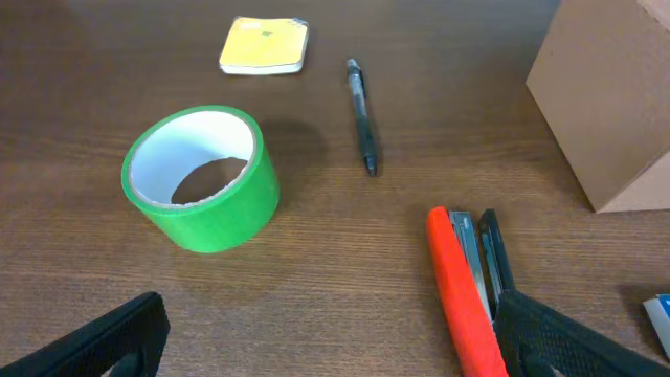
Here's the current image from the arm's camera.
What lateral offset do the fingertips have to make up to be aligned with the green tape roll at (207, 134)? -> Left by 3.6 inches.
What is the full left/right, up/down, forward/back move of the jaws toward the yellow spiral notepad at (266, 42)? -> Left by 2.8 inches / up by 2.1 inches / forward by 12.1 inches.
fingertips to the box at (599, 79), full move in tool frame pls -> Right by 6.5 inches / up by 1.6 inches / forward by 5.8 inches.
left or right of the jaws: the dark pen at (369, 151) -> Right.
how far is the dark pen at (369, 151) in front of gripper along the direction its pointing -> 6.9 inches.
